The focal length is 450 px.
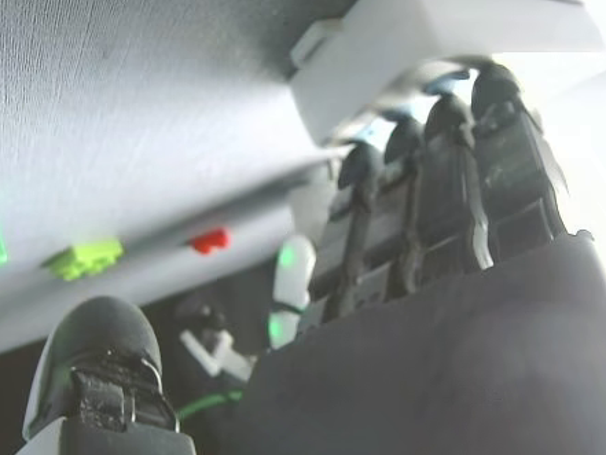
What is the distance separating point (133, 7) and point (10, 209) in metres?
0.138

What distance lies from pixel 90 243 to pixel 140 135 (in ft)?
0.532

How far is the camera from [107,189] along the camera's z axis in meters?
0.236

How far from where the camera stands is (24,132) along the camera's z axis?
0.158 meters

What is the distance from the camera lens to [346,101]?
0.158 m

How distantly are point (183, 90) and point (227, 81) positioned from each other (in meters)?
0.016

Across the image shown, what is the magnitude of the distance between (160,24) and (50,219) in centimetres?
15.9

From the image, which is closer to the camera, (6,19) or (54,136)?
(6,19)

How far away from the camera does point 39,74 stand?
132mm

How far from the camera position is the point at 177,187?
276mm

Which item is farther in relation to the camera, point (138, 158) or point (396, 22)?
point (138, 158)

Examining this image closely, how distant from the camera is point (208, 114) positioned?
194mm

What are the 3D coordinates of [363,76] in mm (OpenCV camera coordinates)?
(20, -50, 150)

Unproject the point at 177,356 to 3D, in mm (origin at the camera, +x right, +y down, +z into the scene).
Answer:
(-229, 240, 868)

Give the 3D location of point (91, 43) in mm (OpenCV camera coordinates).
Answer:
(-55, -48, 127)

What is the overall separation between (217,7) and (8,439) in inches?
31.17

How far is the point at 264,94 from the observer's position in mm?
194

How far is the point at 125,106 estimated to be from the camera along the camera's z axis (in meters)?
0.165

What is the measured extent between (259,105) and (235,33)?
5.8 centimetres

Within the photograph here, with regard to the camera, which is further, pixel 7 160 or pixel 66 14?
pixel 7 160

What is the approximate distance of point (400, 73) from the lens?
5.48 inches
